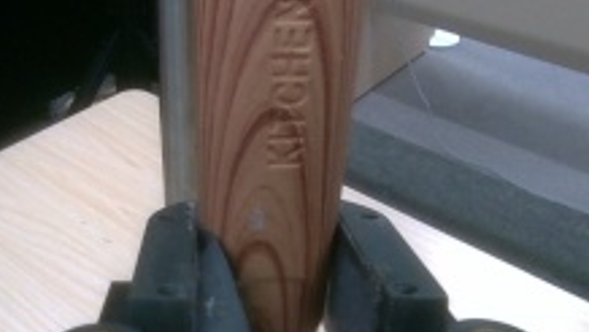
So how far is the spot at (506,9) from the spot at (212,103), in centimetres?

About 175.5 centimetres

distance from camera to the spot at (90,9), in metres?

About 1.587 metres

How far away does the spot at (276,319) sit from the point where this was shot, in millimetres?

About 93 millimetres

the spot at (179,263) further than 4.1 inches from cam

No

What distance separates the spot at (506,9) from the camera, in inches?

About 66.8 inches

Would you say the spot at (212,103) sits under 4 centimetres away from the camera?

No

